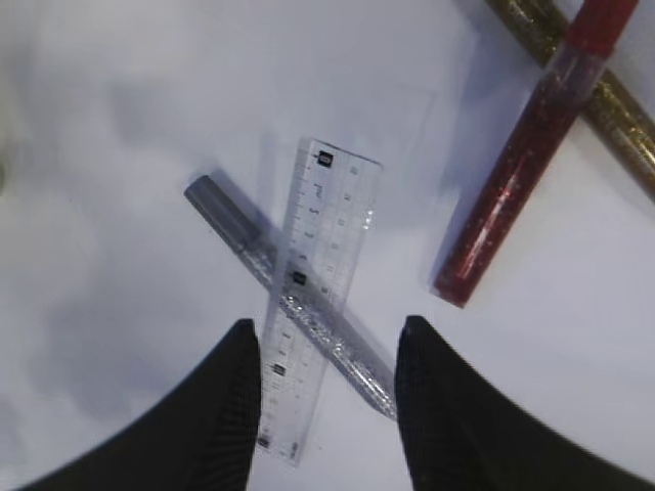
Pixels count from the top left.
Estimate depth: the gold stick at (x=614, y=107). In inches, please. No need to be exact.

6 inches

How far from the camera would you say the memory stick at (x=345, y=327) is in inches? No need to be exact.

I don't see a memory stick.

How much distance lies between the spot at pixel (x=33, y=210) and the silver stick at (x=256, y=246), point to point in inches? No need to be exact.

5 inches

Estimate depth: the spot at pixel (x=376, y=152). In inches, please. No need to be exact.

7 inches

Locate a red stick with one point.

(x=532, y=164)

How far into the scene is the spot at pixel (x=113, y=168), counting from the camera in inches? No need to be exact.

9 inches

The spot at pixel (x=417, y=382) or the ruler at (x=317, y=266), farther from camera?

The ruler at (x=317, y=266)

